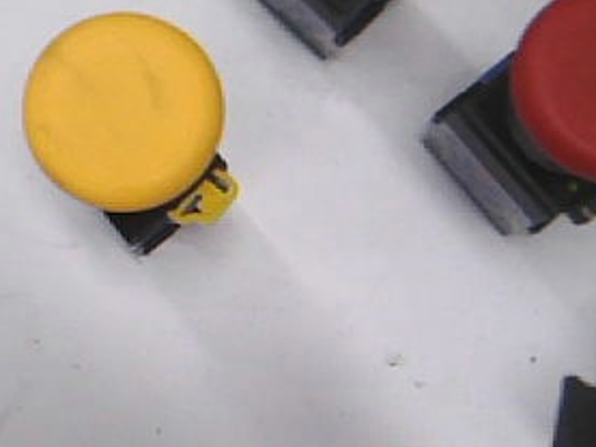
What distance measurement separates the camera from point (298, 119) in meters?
0.27

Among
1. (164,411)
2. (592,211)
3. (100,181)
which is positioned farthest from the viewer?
(164,411)

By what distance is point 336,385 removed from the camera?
26.2cm

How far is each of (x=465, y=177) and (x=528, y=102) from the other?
2.47 inches

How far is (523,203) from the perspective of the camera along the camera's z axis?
0.797ft

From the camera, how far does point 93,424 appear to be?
0.26 m

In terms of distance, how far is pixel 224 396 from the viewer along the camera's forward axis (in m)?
0.26

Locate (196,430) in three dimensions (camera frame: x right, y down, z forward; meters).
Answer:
(-0.025, 0.051, 0.257)

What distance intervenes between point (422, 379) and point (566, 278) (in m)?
0.04

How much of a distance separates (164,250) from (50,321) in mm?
33

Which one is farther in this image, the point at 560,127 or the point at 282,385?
the point at 282,385

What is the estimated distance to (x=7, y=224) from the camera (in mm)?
261

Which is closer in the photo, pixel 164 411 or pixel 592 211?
pixel 592 211

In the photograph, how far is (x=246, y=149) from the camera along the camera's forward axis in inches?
10.59

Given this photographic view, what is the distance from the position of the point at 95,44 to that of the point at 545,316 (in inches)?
5.35

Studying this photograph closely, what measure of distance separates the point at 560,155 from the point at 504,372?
8.2cm

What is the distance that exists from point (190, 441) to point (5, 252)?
66mm

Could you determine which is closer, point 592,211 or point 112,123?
point 112,123

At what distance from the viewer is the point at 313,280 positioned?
0.872 feet

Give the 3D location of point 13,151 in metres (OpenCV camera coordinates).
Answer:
(-0.072, -0.018, 0.264)

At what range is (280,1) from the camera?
26.1 cm

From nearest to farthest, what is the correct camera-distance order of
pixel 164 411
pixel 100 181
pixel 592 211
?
pixel 100 181 → pixel 592 211 → pixel 164 411

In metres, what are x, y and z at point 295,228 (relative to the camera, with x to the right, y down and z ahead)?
(-0.001, 0.001, 0.267)
